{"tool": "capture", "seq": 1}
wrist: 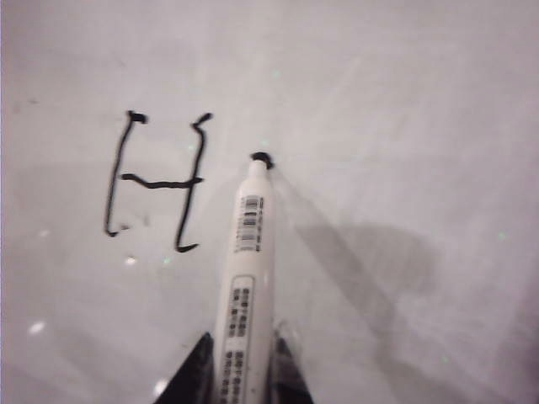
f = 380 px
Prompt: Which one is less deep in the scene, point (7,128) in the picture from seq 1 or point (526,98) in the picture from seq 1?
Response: point (526,98) in the picture from seq 1

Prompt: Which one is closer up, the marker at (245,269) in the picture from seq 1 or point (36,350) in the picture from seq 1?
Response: the marker at (245,269) in the picture from seq 1

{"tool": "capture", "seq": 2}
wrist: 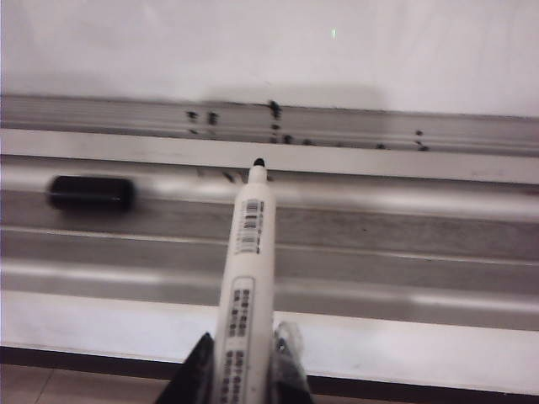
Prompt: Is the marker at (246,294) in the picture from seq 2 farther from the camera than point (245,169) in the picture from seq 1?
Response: nope

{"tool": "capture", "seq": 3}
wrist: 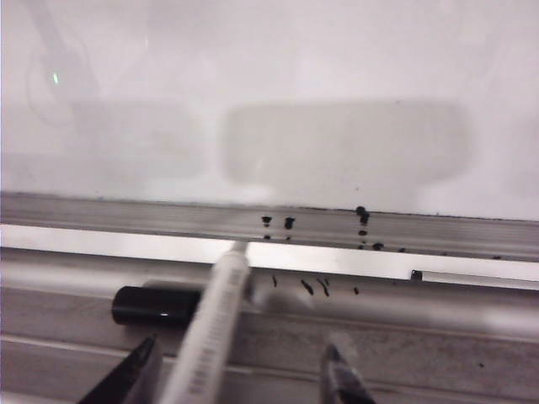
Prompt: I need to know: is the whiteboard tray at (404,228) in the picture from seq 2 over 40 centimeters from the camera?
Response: nope

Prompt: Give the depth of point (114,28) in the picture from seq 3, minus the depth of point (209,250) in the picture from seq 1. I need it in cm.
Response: -6.4 centimeters

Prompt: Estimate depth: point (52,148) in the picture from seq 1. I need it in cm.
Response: approximately 19.2 centimeters

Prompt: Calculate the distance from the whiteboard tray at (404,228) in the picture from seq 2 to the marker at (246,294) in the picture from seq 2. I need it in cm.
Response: approximately 9.0 centimeters

